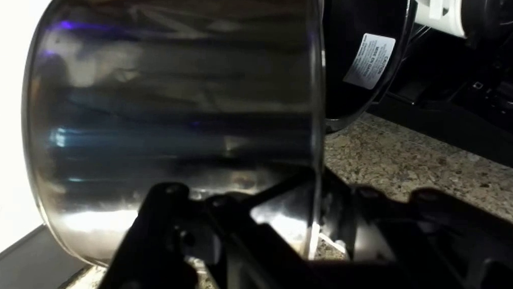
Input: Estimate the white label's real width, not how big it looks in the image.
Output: Around 4.1 centimeters, I'd say.
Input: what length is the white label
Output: close to 6.9 centimeters
